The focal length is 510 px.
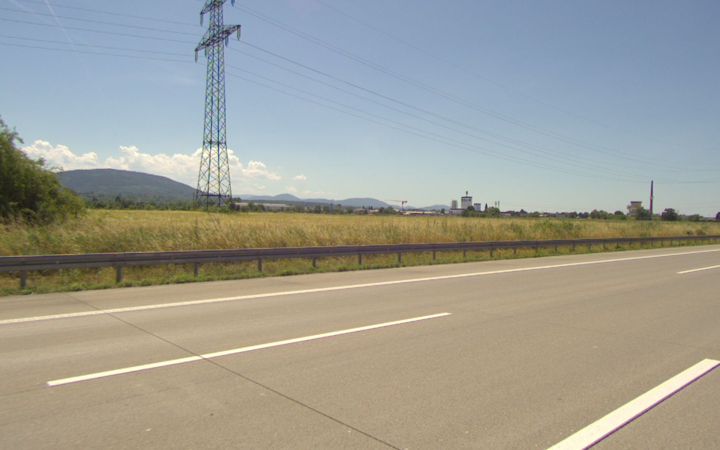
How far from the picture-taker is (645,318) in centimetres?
815

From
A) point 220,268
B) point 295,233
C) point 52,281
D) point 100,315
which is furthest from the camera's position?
point 295,233

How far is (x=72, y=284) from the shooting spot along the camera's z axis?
12689 millimetres

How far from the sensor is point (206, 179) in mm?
71868

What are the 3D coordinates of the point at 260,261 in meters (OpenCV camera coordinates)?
(-2.91, 1.01, 14.78)

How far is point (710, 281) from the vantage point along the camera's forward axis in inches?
537

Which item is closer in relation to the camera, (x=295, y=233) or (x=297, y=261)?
(x=297, y=261)

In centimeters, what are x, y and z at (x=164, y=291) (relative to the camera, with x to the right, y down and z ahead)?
(-418, 137, 1076)

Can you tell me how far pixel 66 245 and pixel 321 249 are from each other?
738 cm

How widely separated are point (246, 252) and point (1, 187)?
929cm

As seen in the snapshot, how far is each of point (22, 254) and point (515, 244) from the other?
64.3 ft

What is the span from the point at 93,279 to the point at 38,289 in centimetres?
273

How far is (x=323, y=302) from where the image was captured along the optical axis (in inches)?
367

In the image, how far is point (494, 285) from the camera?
40.3ft

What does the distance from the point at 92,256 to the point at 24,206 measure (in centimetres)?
843

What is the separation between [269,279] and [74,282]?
453cm

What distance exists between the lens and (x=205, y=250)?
13545 mm

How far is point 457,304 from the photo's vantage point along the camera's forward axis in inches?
364

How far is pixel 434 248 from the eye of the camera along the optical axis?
20.0 meters

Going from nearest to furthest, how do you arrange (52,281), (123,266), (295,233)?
(52,281) → (123,266) → (295,233)

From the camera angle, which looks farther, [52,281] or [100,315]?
[52,281]

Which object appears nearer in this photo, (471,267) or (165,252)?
(165,252)

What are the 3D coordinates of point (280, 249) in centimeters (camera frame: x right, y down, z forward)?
(-239, 72, 1521)
